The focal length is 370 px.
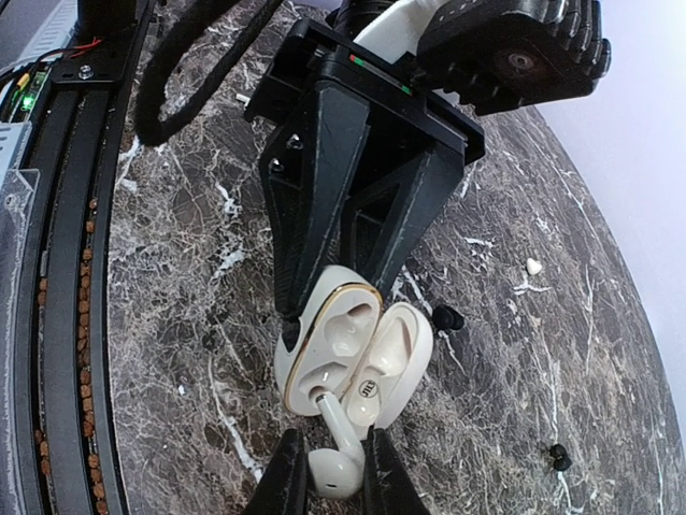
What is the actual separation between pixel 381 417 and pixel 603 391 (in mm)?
373

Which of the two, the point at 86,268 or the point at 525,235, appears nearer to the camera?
the point at 86,268

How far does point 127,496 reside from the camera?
0.142 m

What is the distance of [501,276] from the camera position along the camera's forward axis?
0.337m

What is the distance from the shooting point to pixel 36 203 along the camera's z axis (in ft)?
0.613

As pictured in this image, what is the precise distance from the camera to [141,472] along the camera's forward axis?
15.1 cm

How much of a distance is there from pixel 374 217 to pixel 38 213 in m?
0.217

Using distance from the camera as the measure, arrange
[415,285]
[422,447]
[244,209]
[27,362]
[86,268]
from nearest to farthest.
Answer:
[27,362] → [86,268] → [422,447] → [244,209] → [415,285]

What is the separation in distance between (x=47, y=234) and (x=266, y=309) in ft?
0.515

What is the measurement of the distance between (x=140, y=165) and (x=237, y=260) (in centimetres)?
10.5

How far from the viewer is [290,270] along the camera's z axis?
123 mm

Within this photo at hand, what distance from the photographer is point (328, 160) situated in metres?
0.118

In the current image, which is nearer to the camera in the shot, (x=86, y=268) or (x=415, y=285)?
(x=86, y=268)

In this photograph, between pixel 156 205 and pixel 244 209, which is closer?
pixel 156 205

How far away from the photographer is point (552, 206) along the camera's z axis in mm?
459

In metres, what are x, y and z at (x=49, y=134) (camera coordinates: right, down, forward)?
(-0.226, -0.096, 0.212)

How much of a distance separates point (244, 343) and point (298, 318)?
0.343 ft

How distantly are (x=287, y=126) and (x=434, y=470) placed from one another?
0.750 feet

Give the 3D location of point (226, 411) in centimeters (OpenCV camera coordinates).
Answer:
(-6.5, 8.6, 18.8)

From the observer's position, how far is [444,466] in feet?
0.728

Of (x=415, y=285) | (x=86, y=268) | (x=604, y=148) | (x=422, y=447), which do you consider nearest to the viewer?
(x=86, y=268)

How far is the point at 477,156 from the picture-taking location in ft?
0.527

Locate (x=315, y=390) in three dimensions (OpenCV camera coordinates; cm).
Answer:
(-0.9, 4.6, 12.1)
